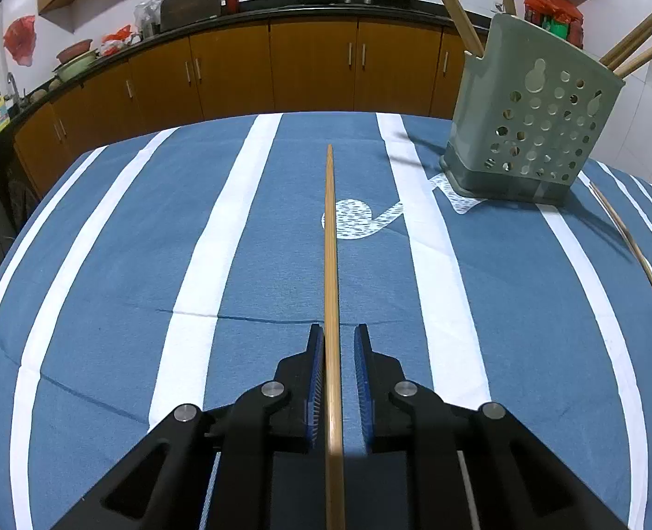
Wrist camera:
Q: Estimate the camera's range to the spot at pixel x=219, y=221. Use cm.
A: roughly 18.1 cm
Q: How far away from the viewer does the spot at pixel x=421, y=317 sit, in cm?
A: roughly 13.7 cm
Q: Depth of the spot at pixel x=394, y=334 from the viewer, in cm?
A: roughly 13.2 cm
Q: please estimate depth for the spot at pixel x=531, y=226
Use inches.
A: roughly 7.1 in
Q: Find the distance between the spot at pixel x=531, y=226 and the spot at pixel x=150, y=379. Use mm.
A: roughly 270 mm
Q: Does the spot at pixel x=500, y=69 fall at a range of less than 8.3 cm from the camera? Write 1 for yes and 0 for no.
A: 0
